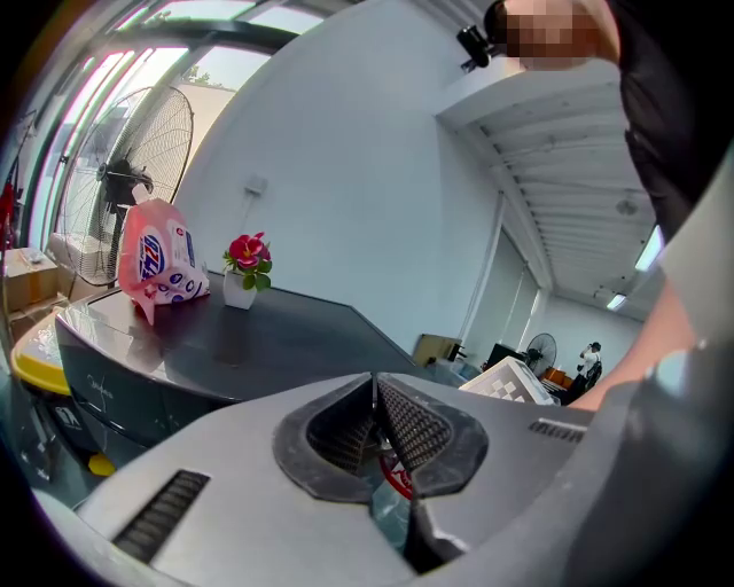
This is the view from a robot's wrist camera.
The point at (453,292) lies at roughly 1.4m from the camera.
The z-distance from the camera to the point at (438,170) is 1.1m.
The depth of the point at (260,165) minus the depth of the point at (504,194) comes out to -0.9m.
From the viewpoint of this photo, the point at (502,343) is 2.8m away.
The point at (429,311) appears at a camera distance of 1.3m.
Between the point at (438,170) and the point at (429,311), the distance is 1.1m.
